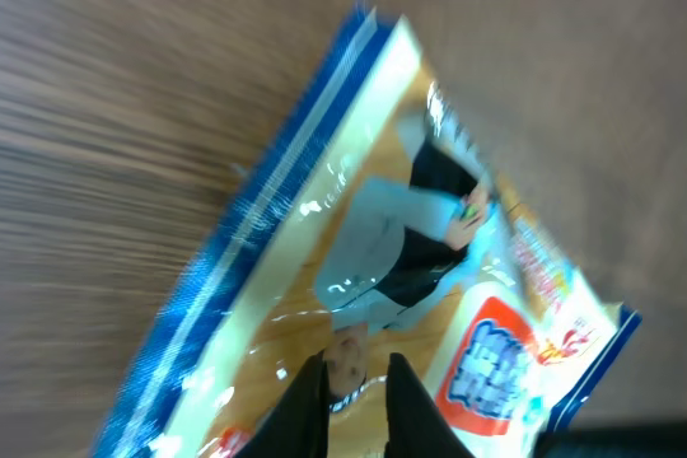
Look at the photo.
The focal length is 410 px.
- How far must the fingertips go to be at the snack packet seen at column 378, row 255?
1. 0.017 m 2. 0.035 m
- 2
